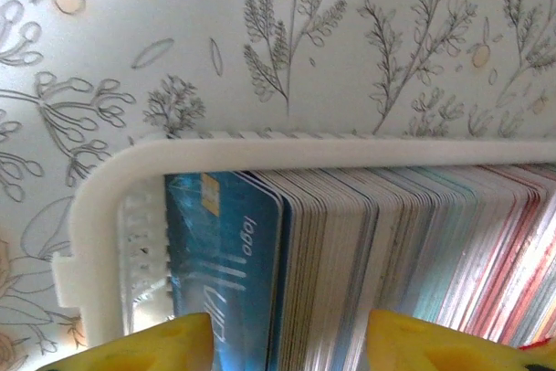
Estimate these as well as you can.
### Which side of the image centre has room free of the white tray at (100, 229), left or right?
Right.

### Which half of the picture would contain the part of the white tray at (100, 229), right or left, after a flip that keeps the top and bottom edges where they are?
Right.

